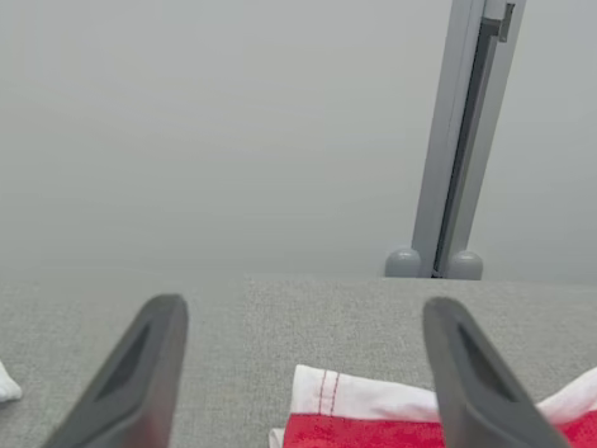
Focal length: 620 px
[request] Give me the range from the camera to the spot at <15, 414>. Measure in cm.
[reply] About 26.4 cm.
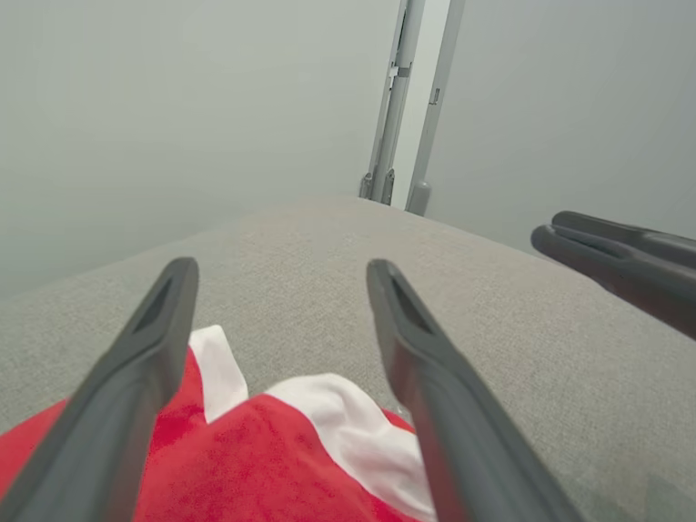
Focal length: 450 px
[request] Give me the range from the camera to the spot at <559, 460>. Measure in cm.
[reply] About 27.4 cm.
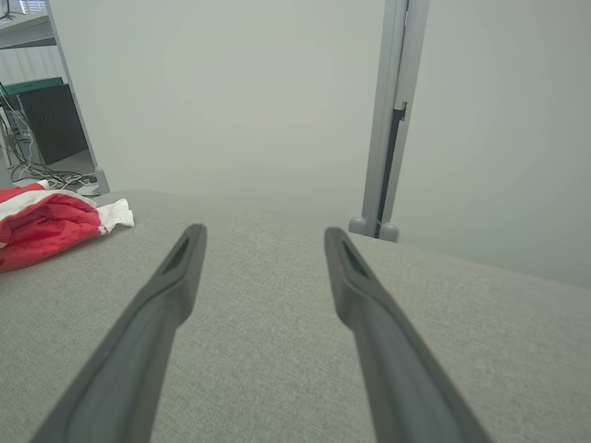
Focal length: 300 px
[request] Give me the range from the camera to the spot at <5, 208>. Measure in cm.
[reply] About 32.4 cm.
